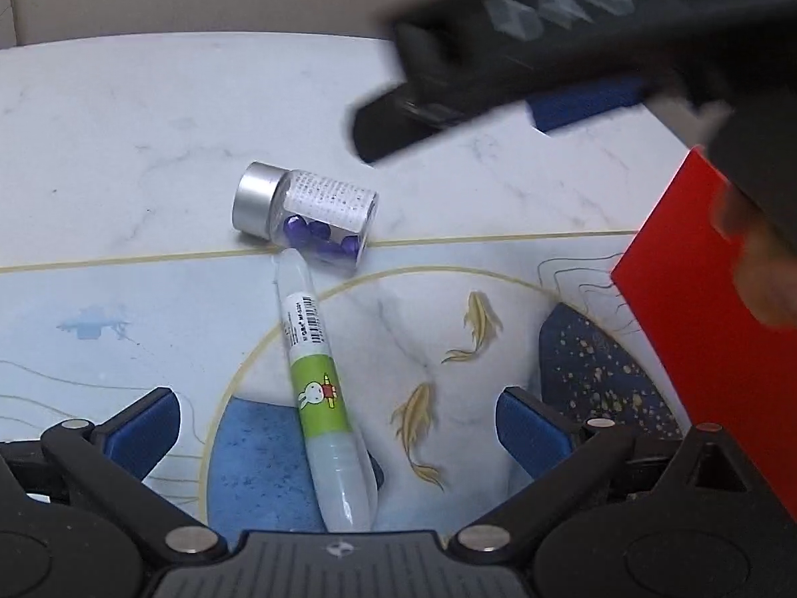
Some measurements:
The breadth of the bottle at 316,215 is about 3.8 centimetres.
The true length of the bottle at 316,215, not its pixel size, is 6.8 centimetres.
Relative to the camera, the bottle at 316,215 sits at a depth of 23.6 centimetres.
